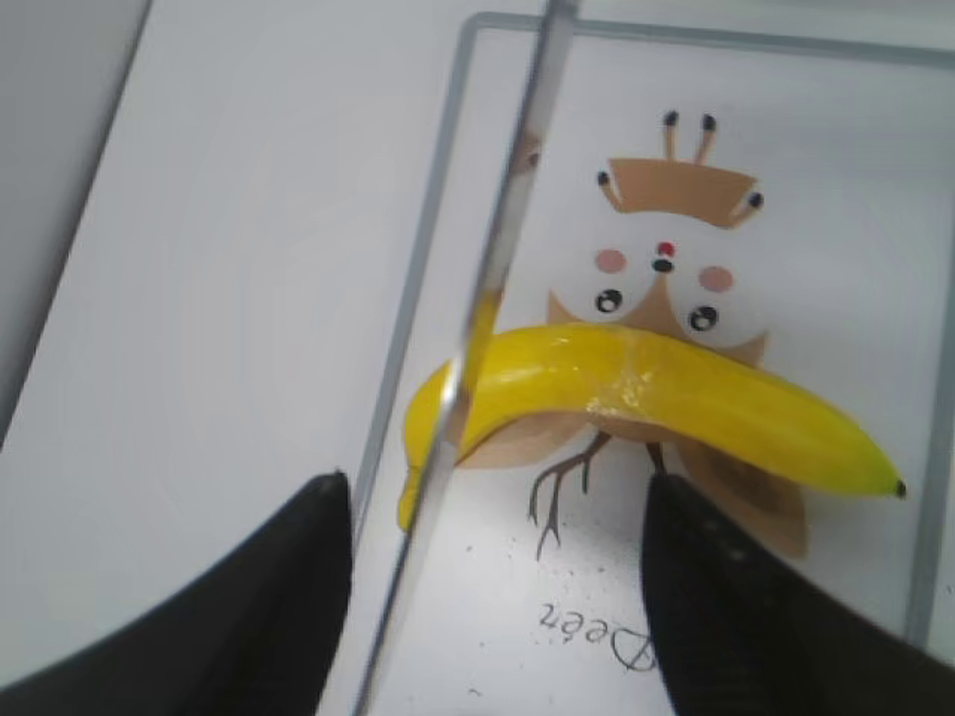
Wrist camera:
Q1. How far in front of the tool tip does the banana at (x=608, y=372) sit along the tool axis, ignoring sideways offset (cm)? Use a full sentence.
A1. The gripper's remaining advance to be level with the banana at (x=608, y=372) is 14.9 cm.

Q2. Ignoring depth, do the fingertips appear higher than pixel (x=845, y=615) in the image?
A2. Yes.

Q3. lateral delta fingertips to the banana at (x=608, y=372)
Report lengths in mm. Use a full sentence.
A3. Lining my fingers up with the banana at (x=608, y=372) takes a sideways move of 44 mm right.

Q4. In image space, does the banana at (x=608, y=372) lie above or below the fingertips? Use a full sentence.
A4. In the shot, the banana at (x=608, y=372) is above the fingertips.

